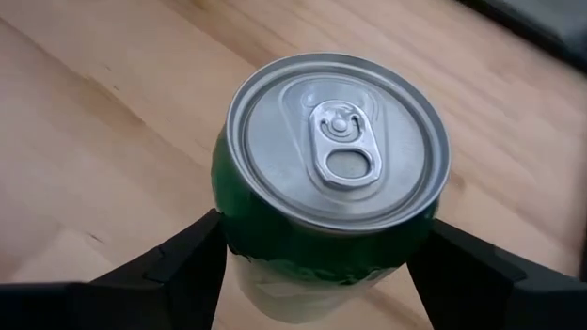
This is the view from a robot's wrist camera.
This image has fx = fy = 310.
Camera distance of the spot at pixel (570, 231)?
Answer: 28.5cm
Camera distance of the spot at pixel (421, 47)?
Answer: 35.9cm
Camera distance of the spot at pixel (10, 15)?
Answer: 27.5cm
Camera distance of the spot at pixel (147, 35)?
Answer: 29.4cm
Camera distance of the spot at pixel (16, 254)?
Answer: 19.8cm
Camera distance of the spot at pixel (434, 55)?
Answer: 35.8cm
